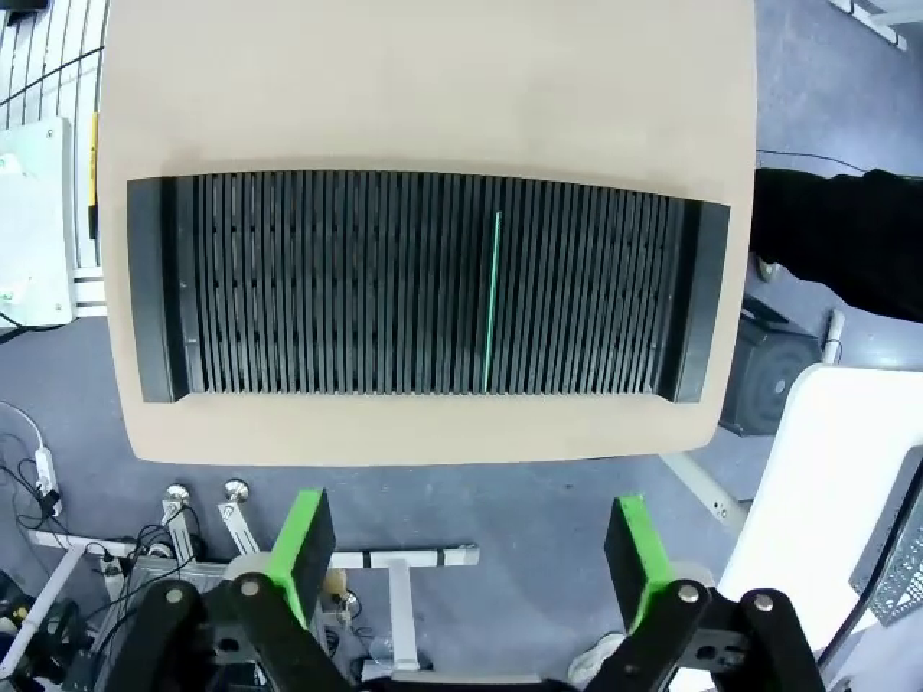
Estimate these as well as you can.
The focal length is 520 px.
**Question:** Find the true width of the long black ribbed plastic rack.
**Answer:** 7.0 in

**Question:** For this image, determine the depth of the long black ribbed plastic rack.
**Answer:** 15.1 in

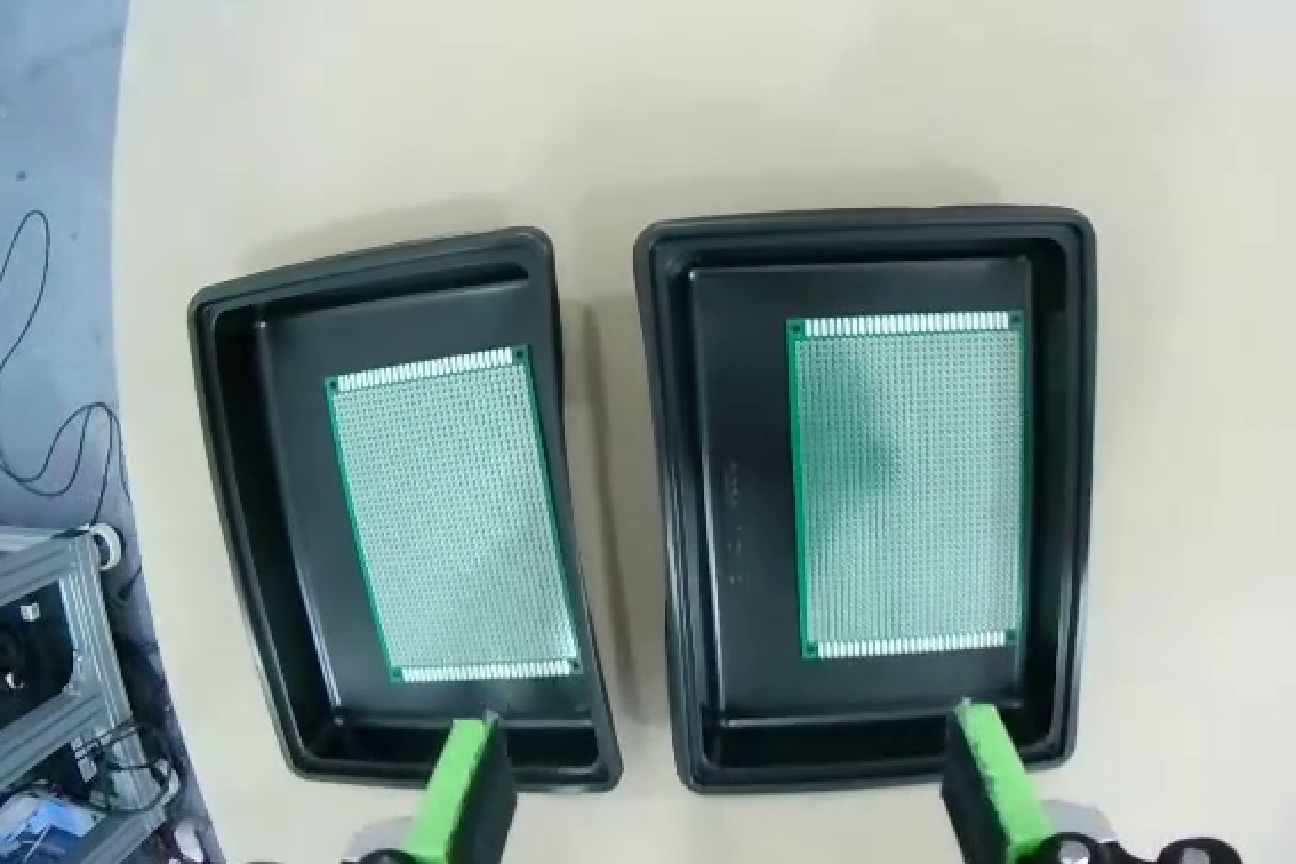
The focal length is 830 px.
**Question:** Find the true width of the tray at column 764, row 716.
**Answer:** 5.3 in

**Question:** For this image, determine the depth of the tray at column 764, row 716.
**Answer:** 11.7 in

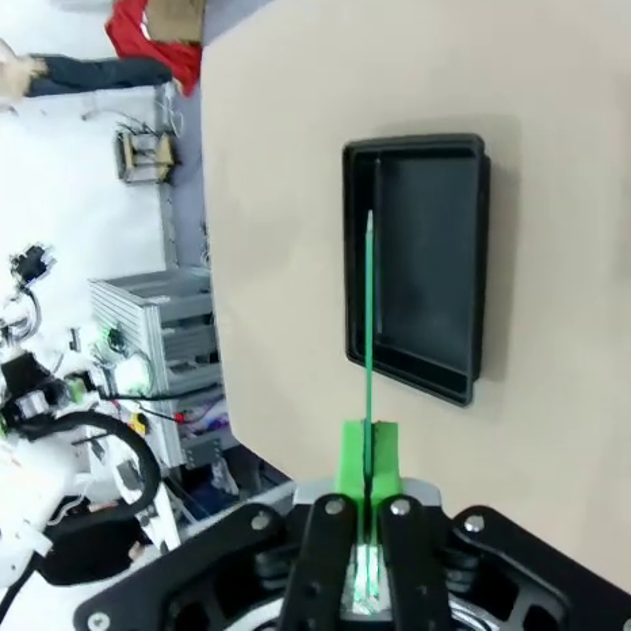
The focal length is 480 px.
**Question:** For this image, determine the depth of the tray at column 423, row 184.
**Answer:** 14.5 in

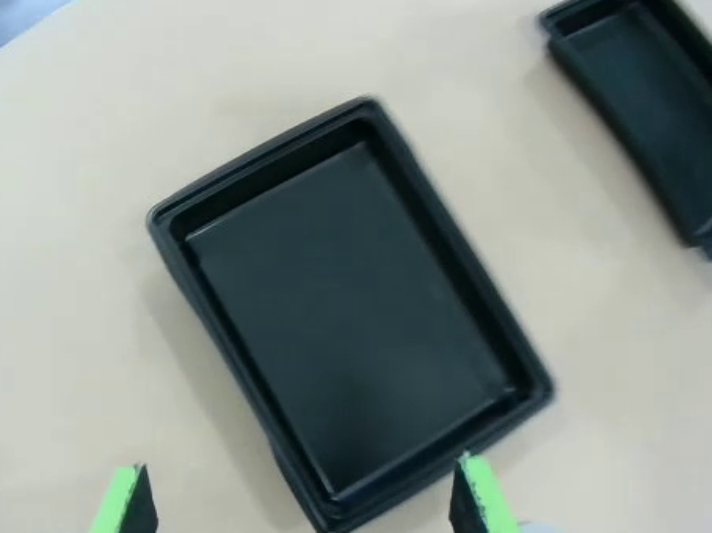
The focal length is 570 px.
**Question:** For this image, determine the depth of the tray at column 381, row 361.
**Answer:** 11.7 in

